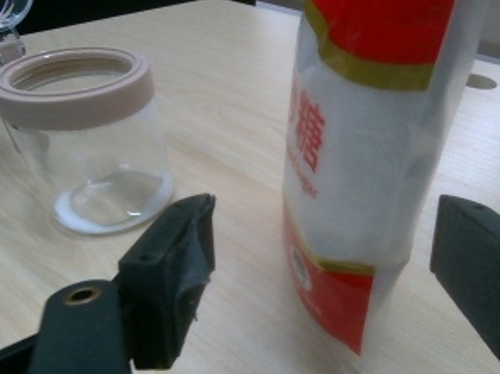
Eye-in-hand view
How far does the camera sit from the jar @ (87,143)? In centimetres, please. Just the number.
19.2

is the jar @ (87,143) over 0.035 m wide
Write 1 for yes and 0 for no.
1

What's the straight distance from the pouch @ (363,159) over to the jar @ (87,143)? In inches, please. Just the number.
6.0

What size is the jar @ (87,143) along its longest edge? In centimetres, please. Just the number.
11.6

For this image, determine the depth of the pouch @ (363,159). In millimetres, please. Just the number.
113

